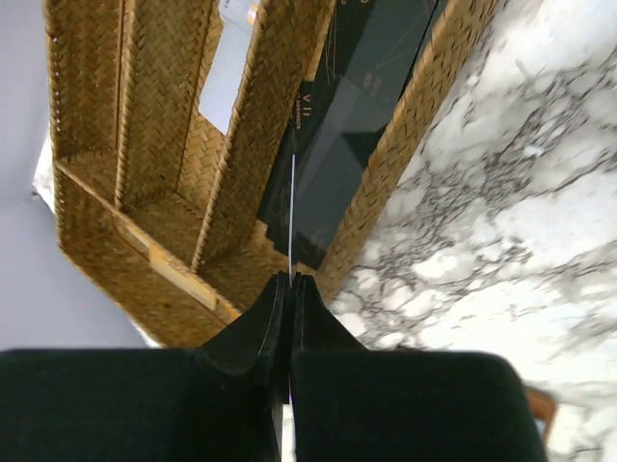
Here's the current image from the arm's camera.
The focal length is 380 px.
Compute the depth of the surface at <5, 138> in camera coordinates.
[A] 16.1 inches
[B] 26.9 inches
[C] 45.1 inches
A
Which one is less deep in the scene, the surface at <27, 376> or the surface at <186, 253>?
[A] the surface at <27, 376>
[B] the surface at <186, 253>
A
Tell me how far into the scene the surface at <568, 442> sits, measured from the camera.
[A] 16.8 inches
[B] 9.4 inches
B
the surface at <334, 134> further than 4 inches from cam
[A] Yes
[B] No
A
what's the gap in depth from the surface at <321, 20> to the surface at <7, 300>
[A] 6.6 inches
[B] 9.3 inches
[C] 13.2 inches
B
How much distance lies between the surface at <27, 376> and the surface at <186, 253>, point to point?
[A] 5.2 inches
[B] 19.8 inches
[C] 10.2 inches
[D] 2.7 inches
C
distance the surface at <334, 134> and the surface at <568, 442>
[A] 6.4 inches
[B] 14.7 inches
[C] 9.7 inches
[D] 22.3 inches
C
